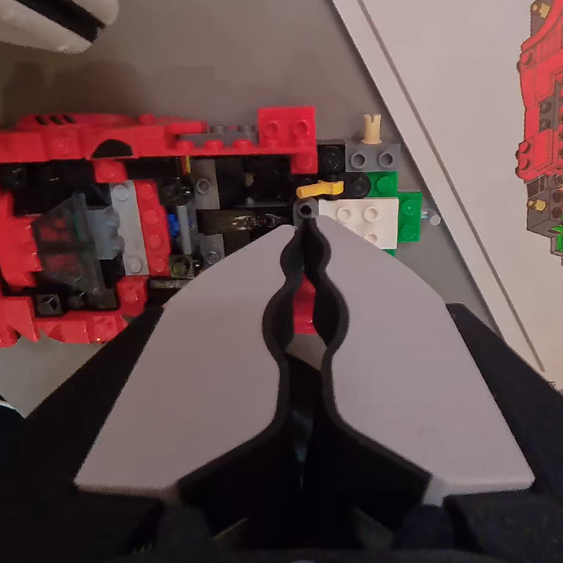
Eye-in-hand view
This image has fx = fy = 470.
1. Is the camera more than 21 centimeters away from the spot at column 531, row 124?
No
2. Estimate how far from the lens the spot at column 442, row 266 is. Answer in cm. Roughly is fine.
16 centimeters, roughly.
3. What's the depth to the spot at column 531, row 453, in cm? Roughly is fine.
Roughly 7 centimeters.
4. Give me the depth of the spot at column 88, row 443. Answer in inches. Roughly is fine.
3 inches, roughly.
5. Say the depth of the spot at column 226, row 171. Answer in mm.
Around 146 millimeters.
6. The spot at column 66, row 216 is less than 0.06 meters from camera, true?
No
